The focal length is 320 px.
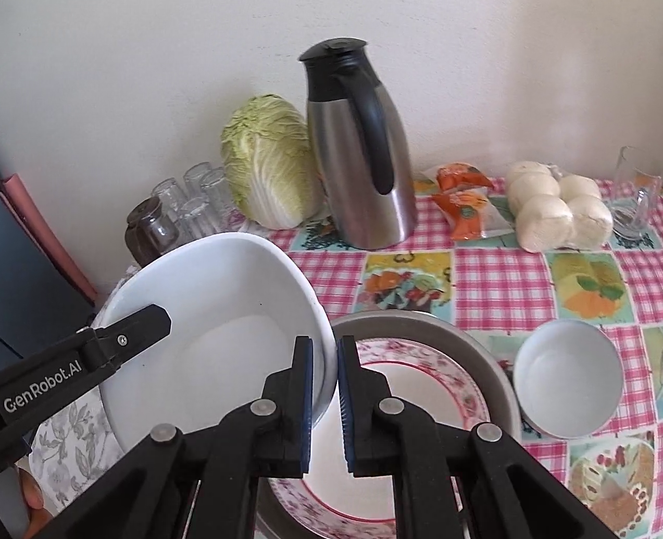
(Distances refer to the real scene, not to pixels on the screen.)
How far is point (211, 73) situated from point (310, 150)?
0.977ft

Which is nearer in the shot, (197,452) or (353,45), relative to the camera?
(197,452)

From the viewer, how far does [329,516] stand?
193 mm

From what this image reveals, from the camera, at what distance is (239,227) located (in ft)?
1.802

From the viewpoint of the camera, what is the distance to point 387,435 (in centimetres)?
7.1

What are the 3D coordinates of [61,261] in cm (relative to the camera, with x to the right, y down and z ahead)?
(-124.3, -3.0, 108.4)

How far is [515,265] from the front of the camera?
35.6cm

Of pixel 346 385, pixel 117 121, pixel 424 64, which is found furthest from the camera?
pixel 117 121

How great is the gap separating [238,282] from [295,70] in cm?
45.3

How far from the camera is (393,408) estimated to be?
3.00 inches

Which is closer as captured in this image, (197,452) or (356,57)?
(197,452)

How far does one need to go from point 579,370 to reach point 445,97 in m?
0.438

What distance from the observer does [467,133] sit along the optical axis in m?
0.482

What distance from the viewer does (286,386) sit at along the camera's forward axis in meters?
0.090

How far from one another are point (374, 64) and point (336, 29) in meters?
0.083

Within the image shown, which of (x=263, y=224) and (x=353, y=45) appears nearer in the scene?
(x=353, y=45)

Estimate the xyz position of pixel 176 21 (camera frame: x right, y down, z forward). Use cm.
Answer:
(-28.0, -45.4, 40.2)

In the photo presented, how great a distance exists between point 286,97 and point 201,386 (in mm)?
500

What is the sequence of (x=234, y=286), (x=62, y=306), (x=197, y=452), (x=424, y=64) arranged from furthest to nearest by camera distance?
(x=62, y=306)
(x=424, y=64)
(x=234, y=286)
(x=197, y=452)

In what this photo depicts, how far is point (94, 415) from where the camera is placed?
35.2 cm

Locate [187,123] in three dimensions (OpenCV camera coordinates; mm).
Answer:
(-299, -306, 571)

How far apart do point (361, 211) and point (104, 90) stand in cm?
67.4

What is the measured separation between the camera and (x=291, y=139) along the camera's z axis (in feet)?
1.317
